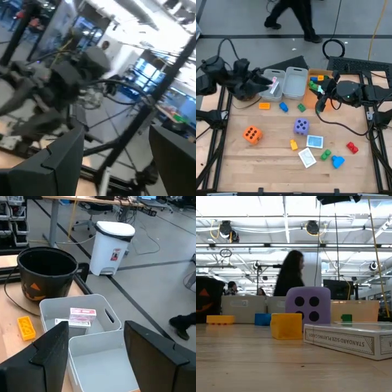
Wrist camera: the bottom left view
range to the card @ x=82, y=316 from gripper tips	35.4 centimetres
